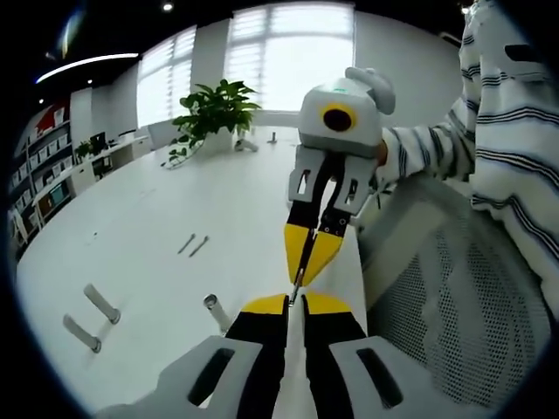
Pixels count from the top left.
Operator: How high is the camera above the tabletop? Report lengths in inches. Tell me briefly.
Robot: The camera is at 8.2 in.
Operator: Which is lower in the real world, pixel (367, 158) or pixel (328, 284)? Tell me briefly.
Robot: Pixel (328, 284) is lower.
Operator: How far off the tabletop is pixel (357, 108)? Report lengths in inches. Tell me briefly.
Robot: Its height is 8.4 in.
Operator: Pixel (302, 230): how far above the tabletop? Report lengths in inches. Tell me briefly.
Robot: Its height is 4.6 in.
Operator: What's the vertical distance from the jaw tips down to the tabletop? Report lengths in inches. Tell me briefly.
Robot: The tips are 3.8 in up.
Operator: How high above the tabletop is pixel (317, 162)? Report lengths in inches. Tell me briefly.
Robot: It's 6.2 in up.
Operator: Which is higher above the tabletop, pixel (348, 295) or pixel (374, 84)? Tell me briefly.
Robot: Pixel (374, 84) is higher.
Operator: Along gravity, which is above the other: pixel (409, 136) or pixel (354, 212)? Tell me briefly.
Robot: Pixel (409, 136) is higher.
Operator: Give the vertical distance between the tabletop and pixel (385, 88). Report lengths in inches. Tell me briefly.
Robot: Its height is 9.4 in.
